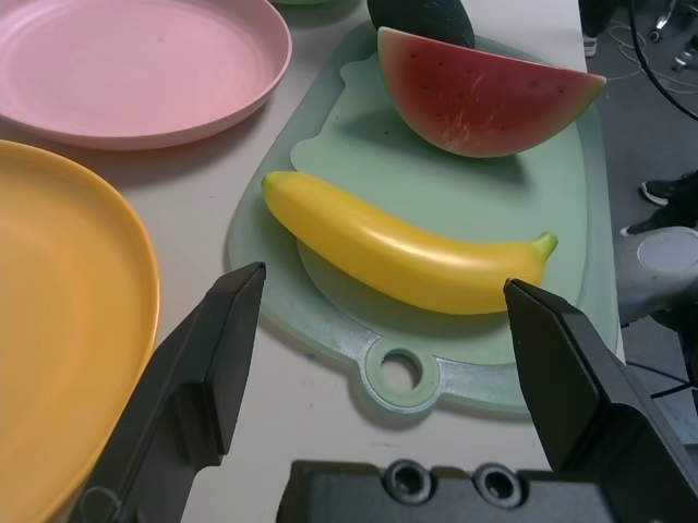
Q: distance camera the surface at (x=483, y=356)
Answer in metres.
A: 0.213 metres
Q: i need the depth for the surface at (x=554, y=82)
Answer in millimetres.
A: 260 millimetres
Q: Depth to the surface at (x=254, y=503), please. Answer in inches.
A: 6.6 inches
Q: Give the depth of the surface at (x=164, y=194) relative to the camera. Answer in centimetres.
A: 24.4 centimetres
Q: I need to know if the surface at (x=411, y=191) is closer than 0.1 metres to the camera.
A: no
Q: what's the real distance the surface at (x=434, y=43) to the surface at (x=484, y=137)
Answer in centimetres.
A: 6.7 centimetres
